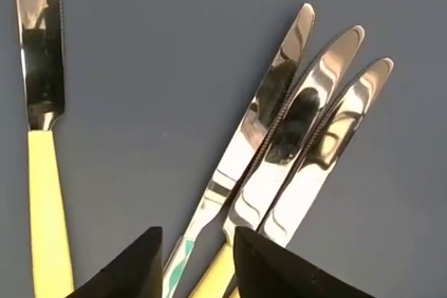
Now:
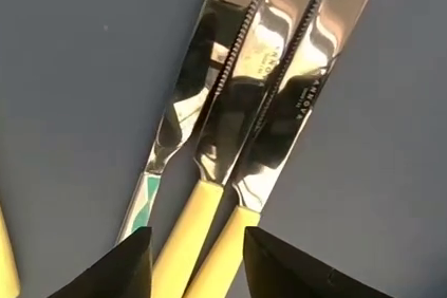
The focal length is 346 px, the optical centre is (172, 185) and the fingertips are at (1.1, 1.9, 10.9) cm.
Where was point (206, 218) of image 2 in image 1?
[226, 276]
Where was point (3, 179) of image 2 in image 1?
[79, 245]
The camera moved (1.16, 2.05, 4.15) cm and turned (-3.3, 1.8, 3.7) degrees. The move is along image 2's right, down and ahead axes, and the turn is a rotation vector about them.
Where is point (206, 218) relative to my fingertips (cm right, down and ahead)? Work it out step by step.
Same point in image 1: (226, 276)
Lens distortion: small
Without the rotation = (226, 276) rotated by (3.3, -1.8, -3.7) degrees = (219, 251)
Shift in y = 251 − 218 = 33 px
Pixels from centre = 251 − 185 = 66 px
Depth = (focal length × move down − pixels from centre × move ahead) / shift = (346 × 2.05 − 66 × 4.15) / 33 = (709.3 − 273.9) / 33 = 435.4 / 33 = 13.2 cm
Right of the camera = (x − centre x) × depth / focal length = (206 − 172) × 13.2 / 346 = 1.3 cm
Down from the camera = (y − centre y) × depth / focal length = (218 − 185) × 13.2 / 346 = 1.3 cm
Offset = (right, down, depth) − fingertips = (1.3, 1.3, 13.2) − (1.1, 1.9, 10.9) = (0.2, -0.6, 2.3) cm
Between the fingers? no
